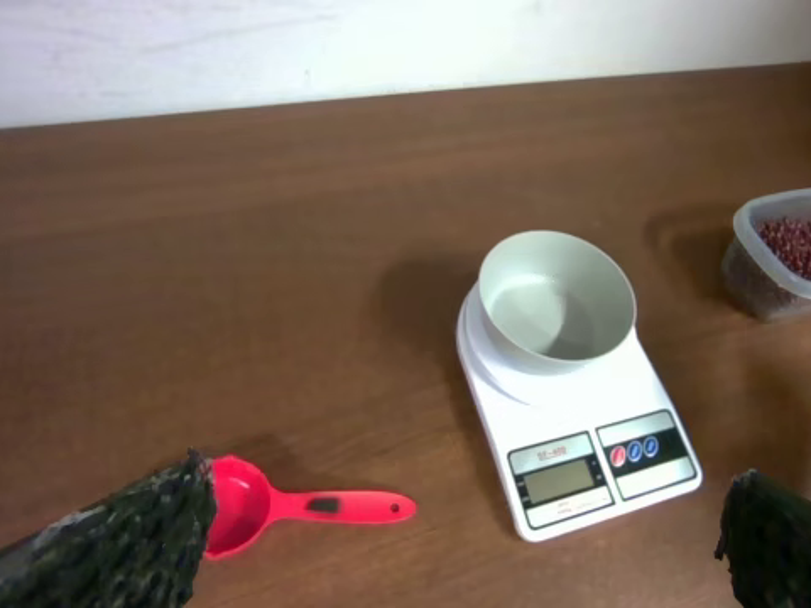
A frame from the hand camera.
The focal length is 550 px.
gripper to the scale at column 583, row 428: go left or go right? For the scale at column 583, row 428, it's right.
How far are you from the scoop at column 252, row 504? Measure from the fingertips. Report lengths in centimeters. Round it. Estimated at 31 cm.
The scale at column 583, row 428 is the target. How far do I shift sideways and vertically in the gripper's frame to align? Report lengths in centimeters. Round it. To center the scale at column 583, row 428 on the tool axis, the gripper moves 8 cm to the right and 19 cm down.
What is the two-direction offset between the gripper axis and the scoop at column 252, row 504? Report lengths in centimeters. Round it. You'd move 14 cm to the left and 20 cm down.
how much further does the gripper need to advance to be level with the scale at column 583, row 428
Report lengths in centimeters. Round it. Close to 26 cm.
